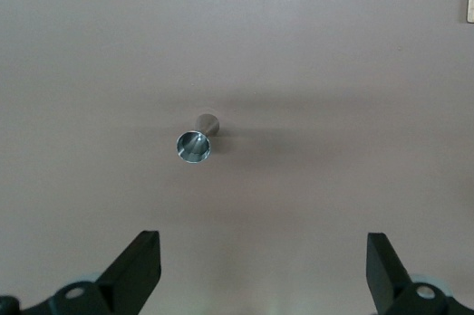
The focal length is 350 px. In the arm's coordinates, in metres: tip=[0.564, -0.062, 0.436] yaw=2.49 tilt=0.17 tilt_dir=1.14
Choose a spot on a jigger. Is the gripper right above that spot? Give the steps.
Jigger: at (195, 147)
Spot straight below the gripper: (271, 76)
Offset right in the picture ≈ -0.115 m
Offset up in the picture ≈ -0.087 m
Picture right, in the arm's axes = (cos(yaw), sin(yaw)) = (cos(2.49), sin(2.49)) = (-0.795, 0.606)
Picture up, in the arm's axes = (-sin(yaw), cos(yaw)) = (-0.606, -0.795)
Move = offset right × picture right + offset up × picture up = -0.115 × (-0.795, 0.606) + (-0.087) × (-0.606, -0.795) = (0.144, -0.001) m
New position = tip + move = (0.564, -0.062) + (0.144, -0.001) = (0.708, -0.063) m
Distance to move = √(0.144² + (-0.001)²) = 0.144 m
Lined up (within 0.02 m)? 0.144 ≥ 0.02, so no
